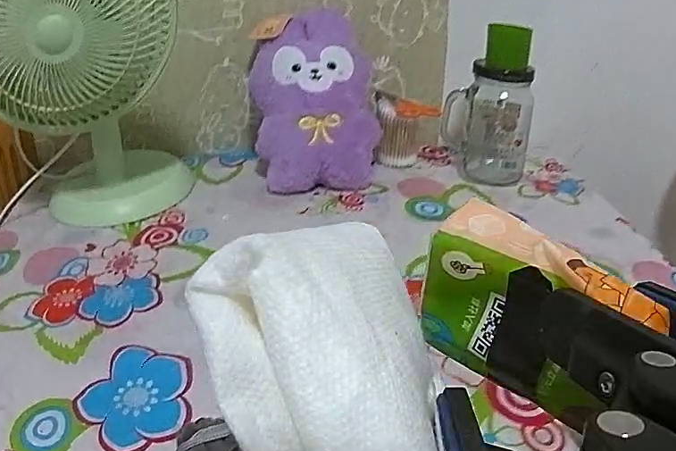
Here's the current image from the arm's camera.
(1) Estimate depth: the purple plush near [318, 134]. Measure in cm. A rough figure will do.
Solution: Close to 58 cm.
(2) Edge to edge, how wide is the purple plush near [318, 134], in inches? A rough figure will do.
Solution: Looks like 5 in.
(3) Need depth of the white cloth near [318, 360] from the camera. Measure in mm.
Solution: Close to 78 mm.
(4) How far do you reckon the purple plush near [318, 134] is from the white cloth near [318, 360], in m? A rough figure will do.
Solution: Just about 0.53 m.
